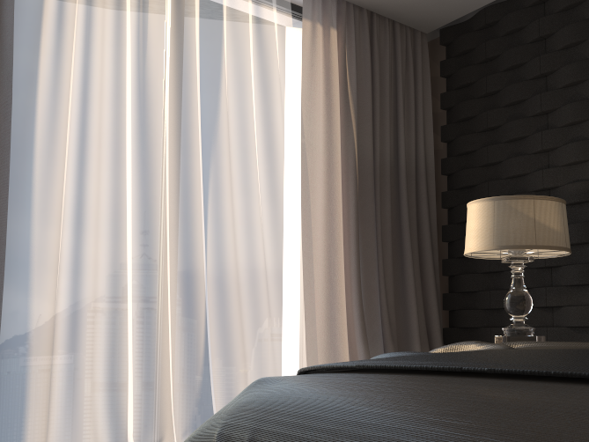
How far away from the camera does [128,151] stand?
11.2 ft

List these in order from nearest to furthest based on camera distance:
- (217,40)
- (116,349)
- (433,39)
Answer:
(116,349)
(217,40)
(433,39)

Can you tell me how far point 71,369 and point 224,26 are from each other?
1729 mm

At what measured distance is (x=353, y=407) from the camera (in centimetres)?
145

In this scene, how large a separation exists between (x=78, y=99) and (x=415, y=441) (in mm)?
2568

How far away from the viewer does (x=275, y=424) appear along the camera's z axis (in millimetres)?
1610

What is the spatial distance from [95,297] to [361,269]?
146 cm

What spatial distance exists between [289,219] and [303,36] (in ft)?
3.23

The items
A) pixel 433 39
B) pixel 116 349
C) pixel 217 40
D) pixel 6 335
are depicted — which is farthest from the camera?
pixel 433 39

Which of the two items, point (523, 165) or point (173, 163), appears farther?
point (523, 165)

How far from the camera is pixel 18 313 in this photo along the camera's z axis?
10.2 feet

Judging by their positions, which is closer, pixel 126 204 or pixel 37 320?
pixel 37 320

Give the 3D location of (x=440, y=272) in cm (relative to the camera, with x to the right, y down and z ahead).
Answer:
(88, 31, 459)

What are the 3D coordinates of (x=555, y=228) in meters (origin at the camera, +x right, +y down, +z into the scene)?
(1.08, 0.03, 3.12)

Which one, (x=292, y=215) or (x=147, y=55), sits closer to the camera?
(x=147, y=55)

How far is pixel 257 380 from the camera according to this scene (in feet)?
6.48

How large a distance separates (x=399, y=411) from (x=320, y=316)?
105 inches

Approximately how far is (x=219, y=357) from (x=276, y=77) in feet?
4.68

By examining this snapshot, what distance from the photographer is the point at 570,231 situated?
3.62m

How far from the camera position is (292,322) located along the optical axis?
3.92m

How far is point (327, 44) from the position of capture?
4.22 metres

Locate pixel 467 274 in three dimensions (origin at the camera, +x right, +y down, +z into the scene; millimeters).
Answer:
(967, 297, 4244)

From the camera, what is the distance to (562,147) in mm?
3734
